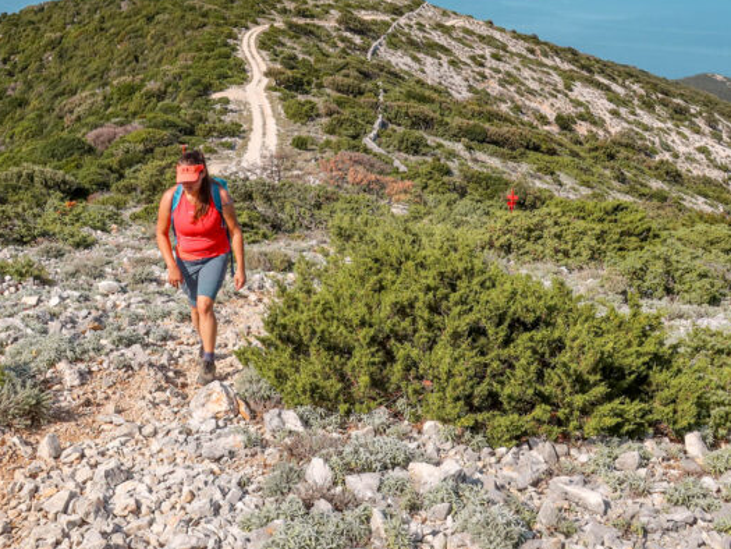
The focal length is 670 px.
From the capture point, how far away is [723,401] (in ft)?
20.8

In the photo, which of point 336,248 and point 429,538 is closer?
point 429,538

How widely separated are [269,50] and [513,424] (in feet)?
120

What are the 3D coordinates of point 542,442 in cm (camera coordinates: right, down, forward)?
(148, 141, 576)

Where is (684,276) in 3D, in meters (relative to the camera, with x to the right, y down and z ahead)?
(5.26, 0.02, 11.37)

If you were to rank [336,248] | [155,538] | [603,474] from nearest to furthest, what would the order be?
[155,538] < [603,474] < [336,248]

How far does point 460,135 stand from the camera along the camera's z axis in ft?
102

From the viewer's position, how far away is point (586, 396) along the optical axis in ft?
18.8

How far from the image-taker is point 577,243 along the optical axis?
13017 mm

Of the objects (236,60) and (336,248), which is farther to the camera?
(236,60)

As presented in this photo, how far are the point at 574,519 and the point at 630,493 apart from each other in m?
0.65

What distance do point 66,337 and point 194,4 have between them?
1823 inches

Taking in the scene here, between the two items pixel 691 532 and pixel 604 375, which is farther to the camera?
pixel 604 375

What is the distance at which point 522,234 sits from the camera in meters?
13.7

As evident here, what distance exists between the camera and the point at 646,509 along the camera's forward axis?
4.91 metres

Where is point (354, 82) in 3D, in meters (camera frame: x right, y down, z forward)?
(-0.62, -9.80, 34.15)

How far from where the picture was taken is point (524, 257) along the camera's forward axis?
1289 centimetres

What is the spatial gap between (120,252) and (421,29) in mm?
48312

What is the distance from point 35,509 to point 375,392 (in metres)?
2.90

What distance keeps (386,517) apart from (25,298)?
5844 millimetres

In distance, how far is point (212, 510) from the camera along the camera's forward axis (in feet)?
15.1

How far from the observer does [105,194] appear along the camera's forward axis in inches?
758

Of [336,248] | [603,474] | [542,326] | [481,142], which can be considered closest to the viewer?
[603,474]
